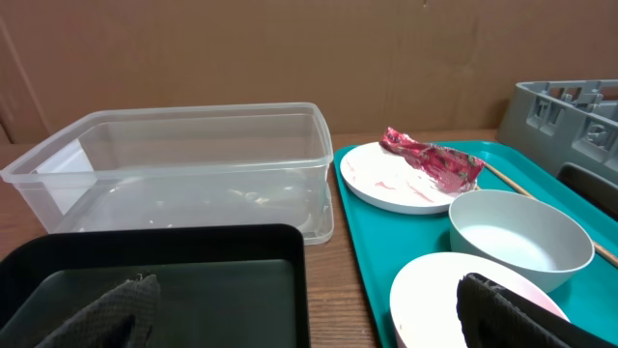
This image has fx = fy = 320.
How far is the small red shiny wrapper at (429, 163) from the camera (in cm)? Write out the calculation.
Actual size ≈ 12.3 cm
Endpoints: (383, 147), (475, 179)
Size in pixels = √((475 − 383)² + (179 − 147)²) = 97 px
Depth = focal length × actual size / size in pixels = 320 × 12.3 / 97 = 40.6 cm
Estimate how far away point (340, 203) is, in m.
0.416
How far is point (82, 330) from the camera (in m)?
0.064
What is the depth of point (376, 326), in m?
0.254
